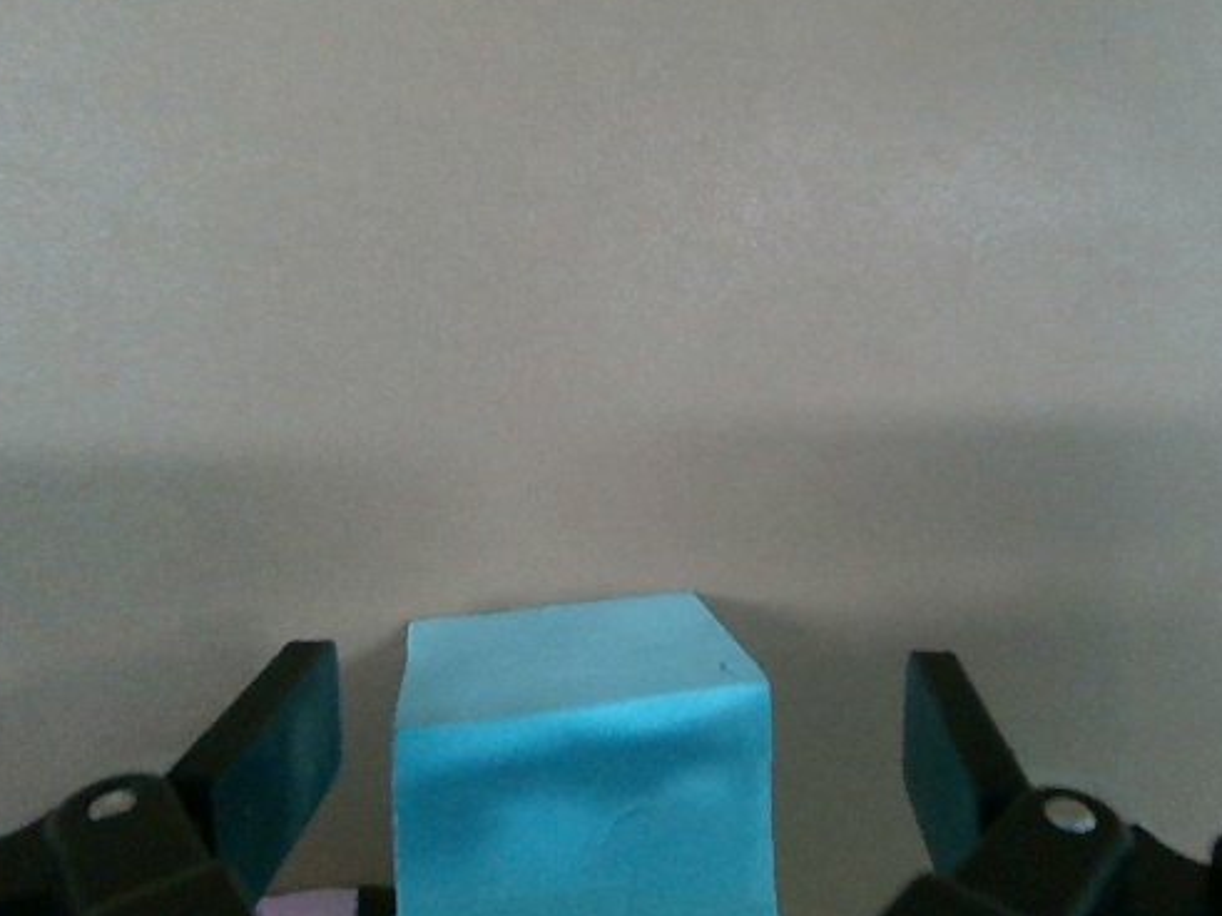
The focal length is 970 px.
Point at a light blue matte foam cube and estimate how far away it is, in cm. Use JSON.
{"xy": [581, 745], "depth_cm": 15.1}
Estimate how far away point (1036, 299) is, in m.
0.232
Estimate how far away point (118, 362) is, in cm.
18.9
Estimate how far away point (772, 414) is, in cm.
21.8
